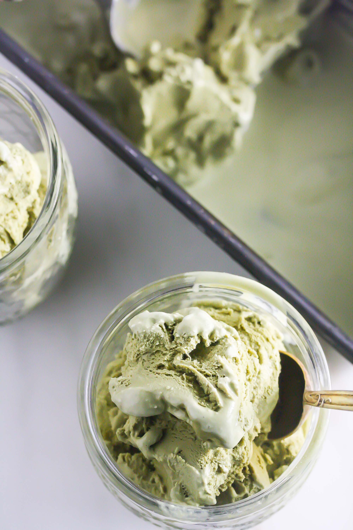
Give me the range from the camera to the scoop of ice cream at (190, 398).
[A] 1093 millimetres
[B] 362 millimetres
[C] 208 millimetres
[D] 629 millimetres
[C]
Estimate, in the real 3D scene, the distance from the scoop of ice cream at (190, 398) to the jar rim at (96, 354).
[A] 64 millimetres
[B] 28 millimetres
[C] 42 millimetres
[C]
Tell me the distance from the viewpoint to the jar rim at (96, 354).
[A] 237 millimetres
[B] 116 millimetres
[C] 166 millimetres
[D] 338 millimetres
[A]
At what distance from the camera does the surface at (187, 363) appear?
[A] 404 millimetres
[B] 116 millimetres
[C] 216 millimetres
[C]
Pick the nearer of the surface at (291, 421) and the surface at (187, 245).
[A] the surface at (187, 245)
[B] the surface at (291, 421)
[B]
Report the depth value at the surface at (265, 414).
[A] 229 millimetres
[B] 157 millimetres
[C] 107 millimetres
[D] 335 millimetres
[A]
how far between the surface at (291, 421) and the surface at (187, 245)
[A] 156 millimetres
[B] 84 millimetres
[B]
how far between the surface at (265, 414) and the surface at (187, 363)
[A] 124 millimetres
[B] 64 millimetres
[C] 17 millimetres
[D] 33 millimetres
[D]
